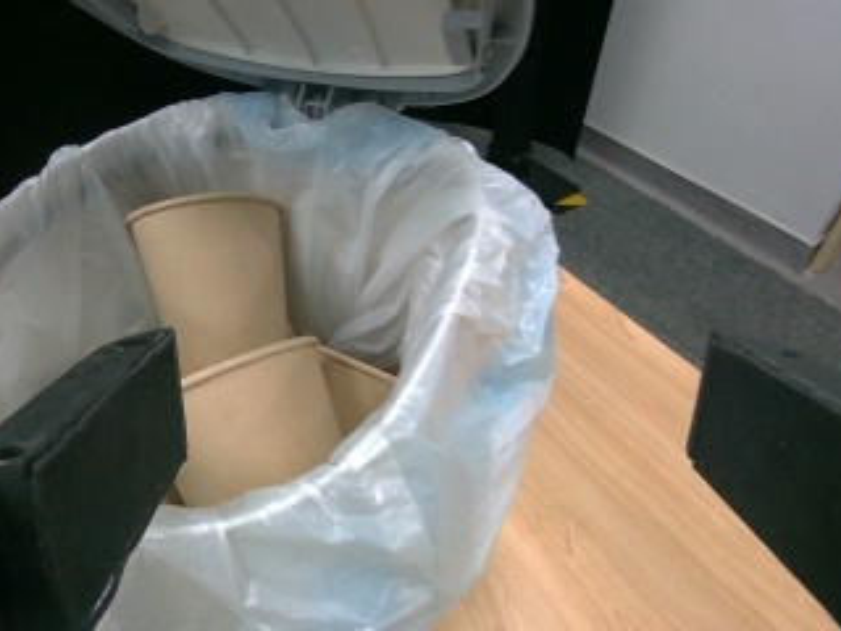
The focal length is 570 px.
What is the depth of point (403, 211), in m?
0.249
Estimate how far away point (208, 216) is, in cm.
25.5
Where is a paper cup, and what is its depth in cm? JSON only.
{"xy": [206, 237], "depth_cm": 25.4}
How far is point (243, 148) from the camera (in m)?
0.277
